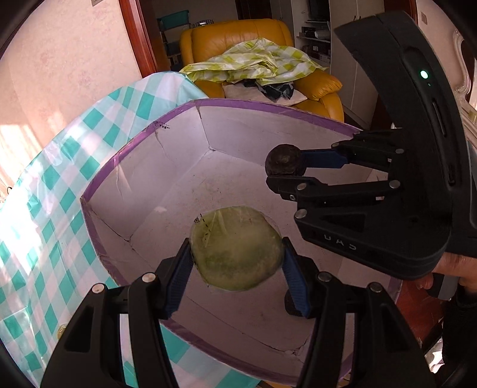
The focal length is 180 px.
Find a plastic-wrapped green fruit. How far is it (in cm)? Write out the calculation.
Pixel: (237, 249)
Endpoints: (194, 259), (280, 237)
Size in the image = √((280 - 194)² + (259 - 237)²) = 89 px
Actual size ≈ 5.5 cm
Depth = focal length × actual size / size in the image = 180 × 5.5 / 89 = 11.1 cm
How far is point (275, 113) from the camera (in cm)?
23.4
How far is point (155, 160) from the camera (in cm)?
26.9
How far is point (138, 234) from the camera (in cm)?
26.0
